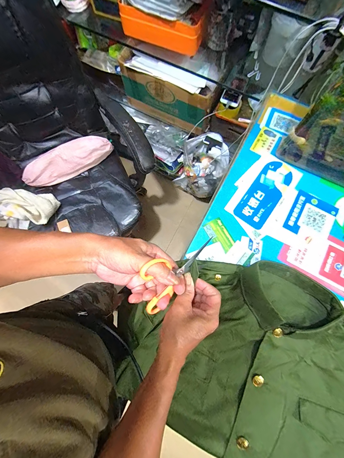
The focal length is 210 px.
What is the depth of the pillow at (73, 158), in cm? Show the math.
Edge pixels: (24, 182), (109, 140)
Actual size ≈ 42.3 cm
Apparent size = √((109 − 24)² + (182 − 140)²) = 95 px
Depth = focal length × actual size ÷ apparent size = 210 × 42.3 ÷ 95 = 93.5 cm
